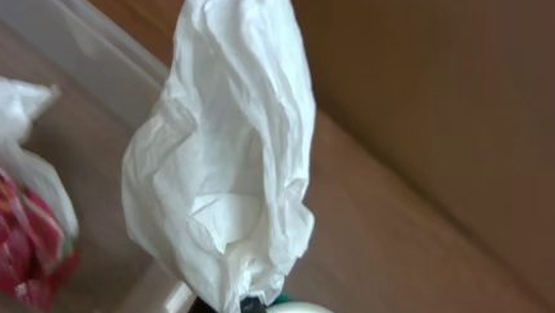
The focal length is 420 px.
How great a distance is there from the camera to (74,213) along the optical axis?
29.6 cm

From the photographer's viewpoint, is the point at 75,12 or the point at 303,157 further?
the point at 75,12

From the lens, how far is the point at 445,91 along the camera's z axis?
313mm

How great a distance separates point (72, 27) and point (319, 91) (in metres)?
0.22

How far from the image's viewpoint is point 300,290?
1.163 feet

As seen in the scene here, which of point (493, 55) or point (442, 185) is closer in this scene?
point (493, 55)

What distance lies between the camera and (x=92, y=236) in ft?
0.98

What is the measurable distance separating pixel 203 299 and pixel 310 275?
295 mm

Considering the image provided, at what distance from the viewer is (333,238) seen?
380 mm

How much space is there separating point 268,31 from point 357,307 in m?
0.34

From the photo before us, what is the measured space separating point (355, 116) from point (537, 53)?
0.16 m

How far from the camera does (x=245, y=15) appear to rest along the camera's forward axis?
8.0 centimetres

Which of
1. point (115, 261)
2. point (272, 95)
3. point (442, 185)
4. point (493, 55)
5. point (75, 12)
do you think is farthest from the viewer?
point (442, 185)

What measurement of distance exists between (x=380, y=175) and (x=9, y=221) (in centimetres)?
32.2

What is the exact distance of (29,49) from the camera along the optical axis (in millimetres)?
311

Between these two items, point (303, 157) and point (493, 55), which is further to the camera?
point (493, 55)

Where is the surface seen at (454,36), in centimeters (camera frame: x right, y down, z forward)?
(11.1, -7.6, 27.6)

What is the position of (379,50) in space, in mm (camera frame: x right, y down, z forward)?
(75, -79, 320)

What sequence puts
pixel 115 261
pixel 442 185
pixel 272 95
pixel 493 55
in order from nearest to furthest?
pixel 272 95 → pixel 493 55 → pixel 115 261 → pixel 442 185

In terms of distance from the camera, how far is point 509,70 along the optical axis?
0.897 ft

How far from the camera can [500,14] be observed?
0.820 ft

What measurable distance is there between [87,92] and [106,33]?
0.309 feet

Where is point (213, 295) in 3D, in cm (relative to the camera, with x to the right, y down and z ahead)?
(-1.2, 2.7, 7.9)
